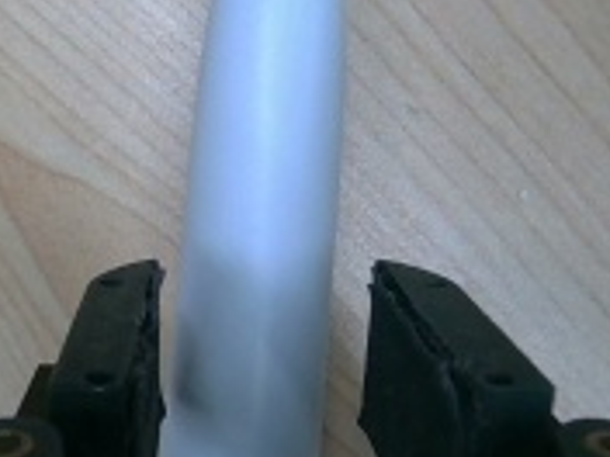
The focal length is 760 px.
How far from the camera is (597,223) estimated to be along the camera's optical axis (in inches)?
5.40

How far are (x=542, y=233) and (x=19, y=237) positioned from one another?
92 mm

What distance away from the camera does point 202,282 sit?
0.110 meters

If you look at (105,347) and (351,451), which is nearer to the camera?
(105,347)

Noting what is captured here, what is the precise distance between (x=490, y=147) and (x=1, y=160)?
3.44 inches

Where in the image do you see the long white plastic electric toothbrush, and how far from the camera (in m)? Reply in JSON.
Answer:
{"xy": [258, 205], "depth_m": 0.113}

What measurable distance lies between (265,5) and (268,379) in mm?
57

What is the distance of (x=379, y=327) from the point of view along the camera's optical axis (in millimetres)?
95

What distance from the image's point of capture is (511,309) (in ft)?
0.441

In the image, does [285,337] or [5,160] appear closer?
[285,337]

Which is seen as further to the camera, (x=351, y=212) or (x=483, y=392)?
(x=351, y=212)

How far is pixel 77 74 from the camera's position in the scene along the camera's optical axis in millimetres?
136

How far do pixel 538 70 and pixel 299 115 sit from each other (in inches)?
1.90

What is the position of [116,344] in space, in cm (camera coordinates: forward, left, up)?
(7.7, 2.0, -1.2)

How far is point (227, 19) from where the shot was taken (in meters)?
0.120

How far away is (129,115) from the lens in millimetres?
136

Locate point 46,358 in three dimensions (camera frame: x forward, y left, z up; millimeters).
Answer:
(128, 46, -23)

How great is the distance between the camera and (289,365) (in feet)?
0.359
